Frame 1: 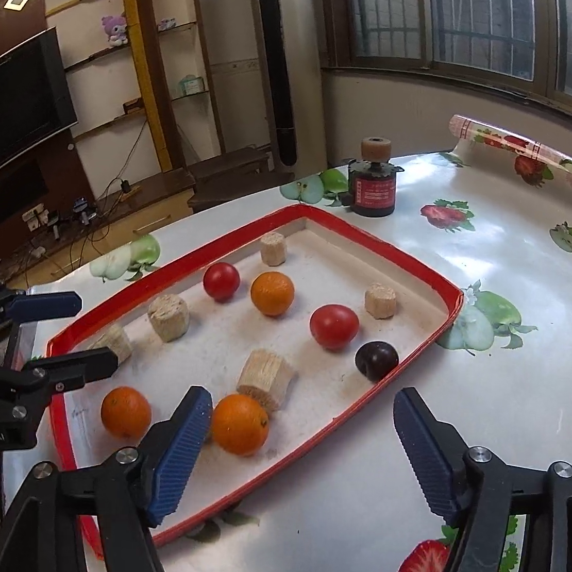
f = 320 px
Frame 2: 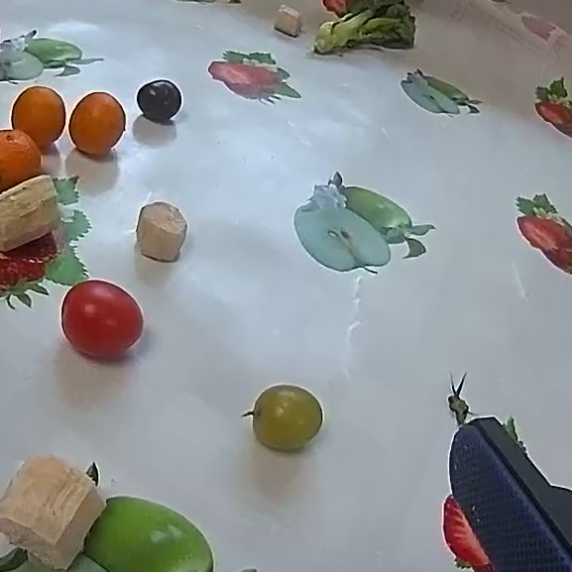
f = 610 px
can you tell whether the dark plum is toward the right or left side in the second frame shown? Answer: left
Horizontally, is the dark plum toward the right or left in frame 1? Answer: right
